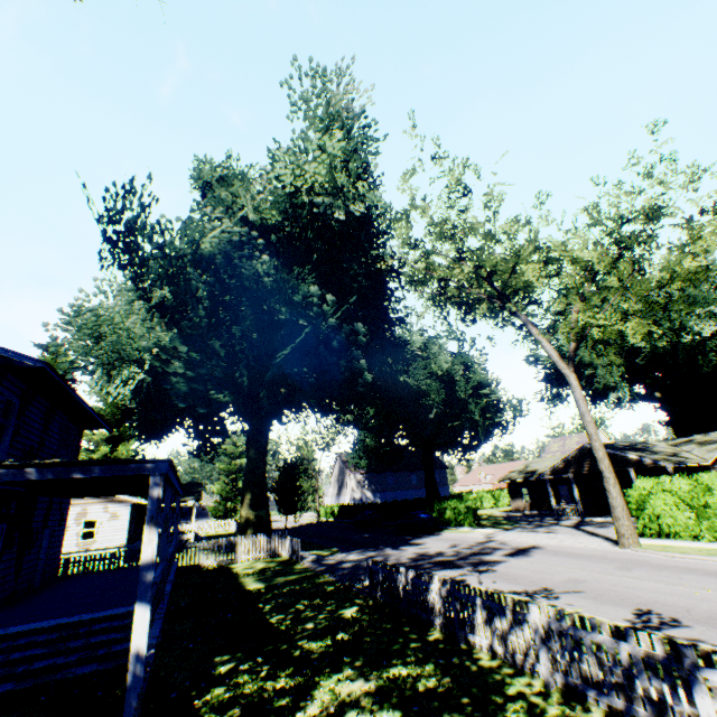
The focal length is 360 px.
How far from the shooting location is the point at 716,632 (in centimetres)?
796

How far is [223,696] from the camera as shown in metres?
7.01

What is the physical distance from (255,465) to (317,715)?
22488 mm

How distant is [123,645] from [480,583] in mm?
11445

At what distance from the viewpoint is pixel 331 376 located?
20.0 meters

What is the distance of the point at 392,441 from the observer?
55531 millimetres

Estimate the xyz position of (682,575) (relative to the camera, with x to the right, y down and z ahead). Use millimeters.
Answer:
(11097, 7417, 12266)

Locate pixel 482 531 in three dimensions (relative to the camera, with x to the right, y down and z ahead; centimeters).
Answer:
(939, 1313, 2720)

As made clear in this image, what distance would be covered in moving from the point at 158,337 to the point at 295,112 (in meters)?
16.9

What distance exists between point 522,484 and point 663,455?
1678 centimetres

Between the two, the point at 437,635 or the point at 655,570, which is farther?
the point at 655,570

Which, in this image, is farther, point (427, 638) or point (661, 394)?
point (661, 394)

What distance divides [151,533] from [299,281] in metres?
15.4

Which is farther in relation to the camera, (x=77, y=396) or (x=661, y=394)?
(x=661, y=394)

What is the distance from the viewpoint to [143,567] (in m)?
6.56

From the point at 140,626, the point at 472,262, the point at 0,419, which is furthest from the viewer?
the point at 472,262

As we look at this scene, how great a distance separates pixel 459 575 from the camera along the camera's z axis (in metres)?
15.0

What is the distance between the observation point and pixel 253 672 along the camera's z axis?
803cm

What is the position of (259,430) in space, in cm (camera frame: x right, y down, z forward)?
(-786, 573, 2844)

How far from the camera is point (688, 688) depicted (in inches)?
185

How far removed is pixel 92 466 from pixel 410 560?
1690 centimetres

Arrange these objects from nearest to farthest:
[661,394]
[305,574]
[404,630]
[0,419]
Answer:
[404,630] < [0,419] < [305,574] < [661,394]

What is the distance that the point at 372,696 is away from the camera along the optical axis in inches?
263
